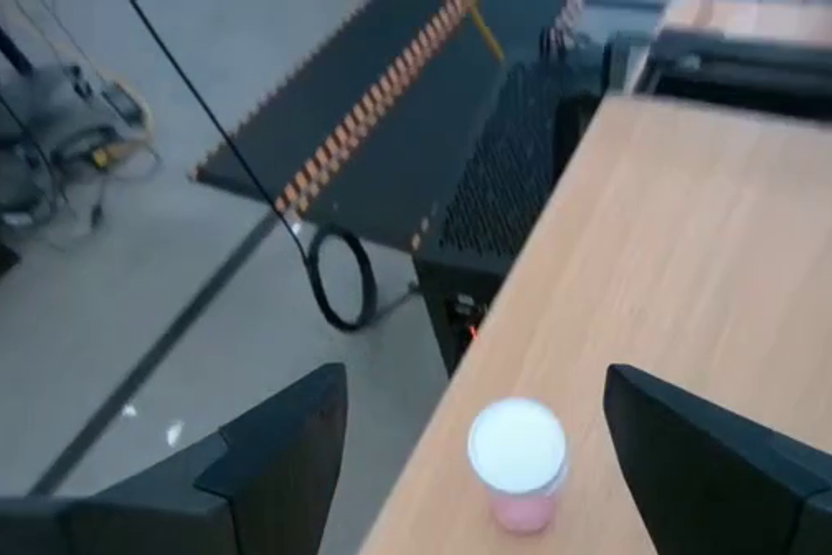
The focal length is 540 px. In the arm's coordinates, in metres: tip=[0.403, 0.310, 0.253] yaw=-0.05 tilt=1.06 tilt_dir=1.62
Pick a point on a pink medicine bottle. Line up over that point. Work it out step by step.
Pink medicine bottle: pixel (517, 463)
Spot straight below the gripper: (491, 479)
Error right in the picture ≈ 0.008 m
Error up in the picture ≈ 0.004 m
Picture right, in the arm's axes = (cos(yaw), sin(yaw)) = (cos(-0.05), sin(-0.05)) = (0.999, -0.050)
Picture up, in the arm's axes = (-sin(yaw), cos(yaw)) = (0.050, 0.999)
Move = error right × picture right + error up × picture up = 0.008 × (0.999, -0.050) + 0.004 × (0.050, 0.999) = (0.008, 0.004) m
Goal = tip + move = (0.403, 0.310) + (0.008, 0.004) = (0.411, 0.314) m
Distance to move = √(0.008² + 0.004²) = 0.009 m
Lined up already (within 0.02 m)? 0.009 < 0.02, so yes
